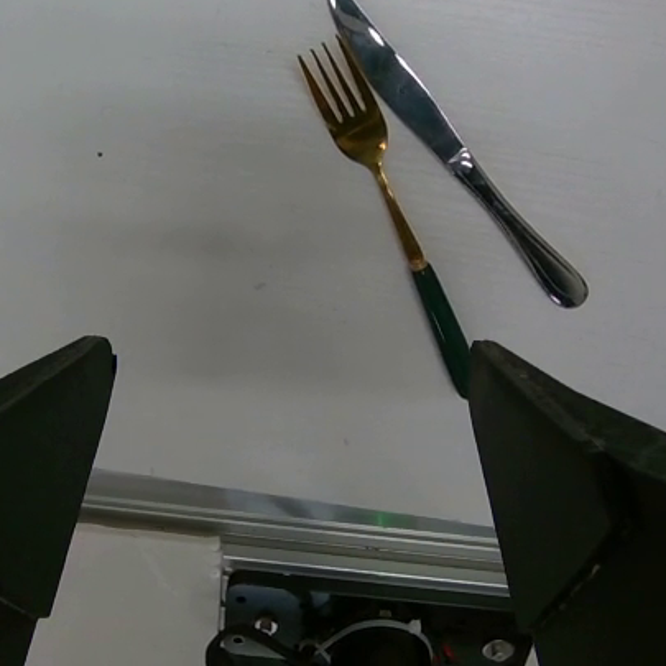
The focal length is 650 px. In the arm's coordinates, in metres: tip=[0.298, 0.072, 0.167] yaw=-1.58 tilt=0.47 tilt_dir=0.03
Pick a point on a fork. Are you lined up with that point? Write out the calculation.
Fork: pixel (360, 137)
Spot straight below the gripper: (309, 178)
Gap right in the picture ≈ 0.023 m
Gap up in the picture ≈ 0.019 m
Picture right, in the arm's axes = (cos(yaw), sin(yaw)) = (cos(-1.58), sin(-1.58)) = (-0.009, -1.000)
Picture up, in the arm's axes = (-sin(yaw), cos(yaw)) = (1.000, -0.009)
Move = gap right × picture right + gap up × picture up = 0.023 × (-0.009, -1.000) + 0.019 × (1.000, -0.009) = (0.019, -0.023) m
Target = tip + move = (0.298, 0.072) + (0.019, -0.023) = (0.317, 0.049) m
Distance to move = √(0.019² + (-0.023)²) = 0.030 m
Lined up (within 0.02 m)? 0.030 ≥ 0.02, so no
